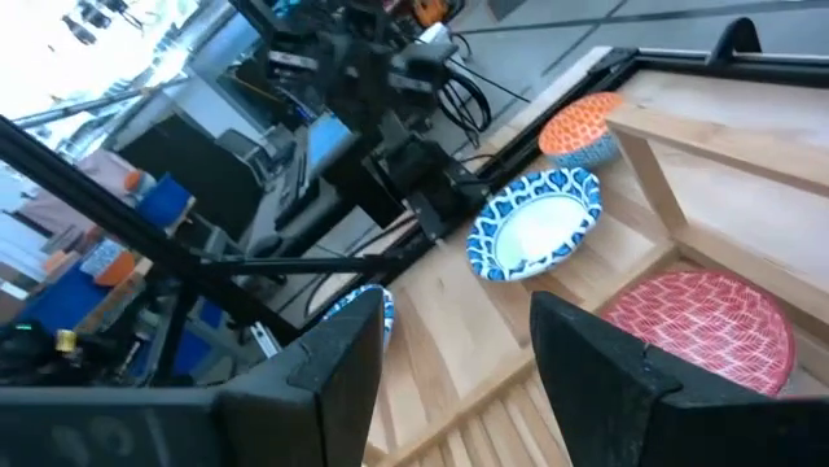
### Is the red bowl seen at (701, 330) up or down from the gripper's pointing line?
Down.

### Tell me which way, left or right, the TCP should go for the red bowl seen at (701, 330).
Right!

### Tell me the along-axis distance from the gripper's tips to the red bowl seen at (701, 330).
5.7 in forward.

